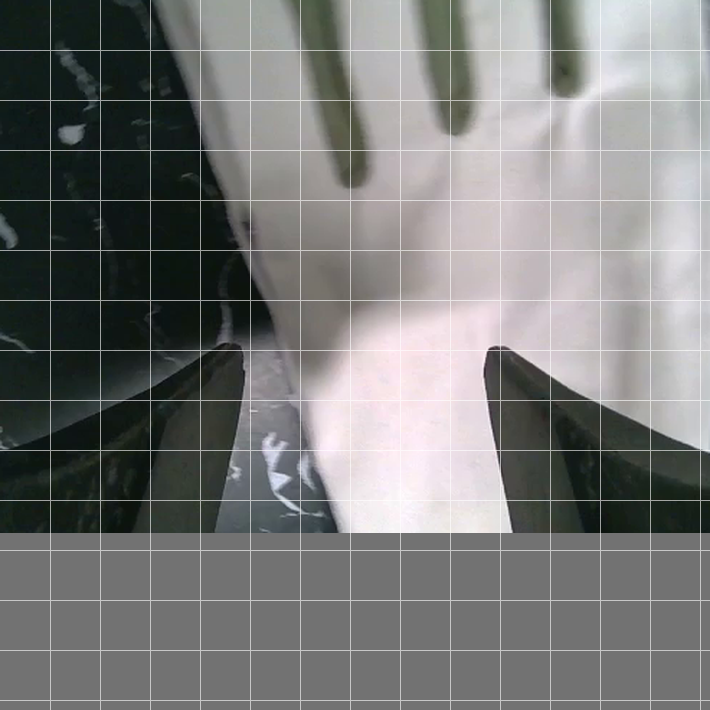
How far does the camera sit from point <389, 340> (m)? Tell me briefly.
That's 0.188 m.

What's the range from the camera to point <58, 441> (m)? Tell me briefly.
Point <58, 441> sits about 0.083 m away.

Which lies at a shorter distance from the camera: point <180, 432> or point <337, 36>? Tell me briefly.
Point <180, 432> is in front.

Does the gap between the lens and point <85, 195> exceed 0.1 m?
Yep

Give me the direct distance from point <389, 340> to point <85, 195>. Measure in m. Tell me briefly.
Around 0.103 m.

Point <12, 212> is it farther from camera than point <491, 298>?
Nope

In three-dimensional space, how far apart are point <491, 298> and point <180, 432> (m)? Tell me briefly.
Around 0.120 m, point to point.

